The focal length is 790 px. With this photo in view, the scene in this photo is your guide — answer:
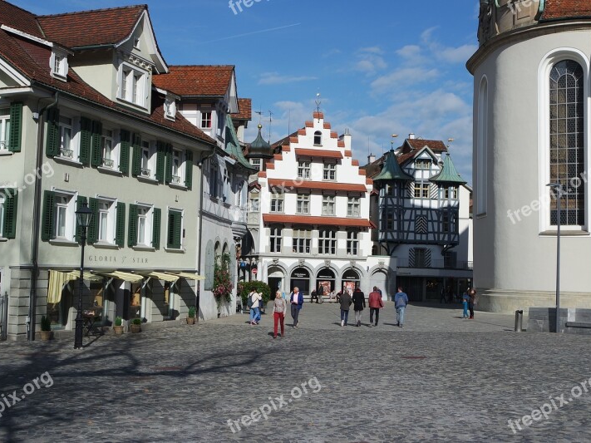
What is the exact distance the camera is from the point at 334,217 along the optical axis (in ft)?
214

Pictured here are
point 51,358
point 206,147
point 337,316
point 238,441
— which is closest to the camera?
point 238,441

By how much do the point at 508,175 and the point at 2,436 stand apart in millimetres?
36625

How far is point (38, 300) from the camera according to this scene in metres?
22.9

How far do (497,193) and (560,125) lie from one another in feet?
16.0

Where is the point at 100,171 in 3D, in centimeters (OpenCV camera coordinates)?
(-635, -162, 2569)

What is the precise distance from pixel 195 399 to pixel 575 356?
1100cm

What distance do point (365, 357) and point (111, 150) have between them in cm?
1231

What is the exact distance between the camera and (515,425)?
10544mm

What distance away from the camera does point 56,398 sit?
40.7 feet

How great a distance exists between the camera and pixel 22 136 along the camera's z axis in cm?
2257

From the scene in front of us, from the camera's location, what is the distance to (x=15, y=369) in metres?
16.1

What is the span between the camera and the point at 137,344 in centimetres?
2227

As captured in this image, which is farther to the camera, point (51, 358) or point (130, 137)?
point (130, 137)

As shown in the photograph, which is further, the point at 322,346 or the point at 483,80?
the point at 483,80

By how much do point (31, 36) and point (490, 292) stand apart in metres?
28.4

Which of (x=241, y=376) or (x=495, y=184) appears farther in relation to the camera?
(x=495, y=184)

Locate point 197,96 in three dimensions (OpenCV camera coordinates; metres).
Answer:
(-4.22, -5.37, 34.02)

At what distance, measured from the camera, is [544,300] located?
133 feet

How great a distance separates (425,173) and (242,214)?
34091 mm

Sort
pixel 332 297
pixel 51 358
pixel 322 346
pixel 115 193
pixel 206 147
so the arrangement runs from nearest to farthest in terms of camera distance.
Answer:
pixel 51 358, pixel 322 346, pixel 115 193, pixel 206 147, pixel 332 297

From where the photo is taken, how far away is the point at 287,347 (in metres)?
22.0

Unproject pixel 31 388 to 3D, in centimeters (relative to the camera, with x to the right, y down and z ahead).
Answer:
(-446, 282, 1333)
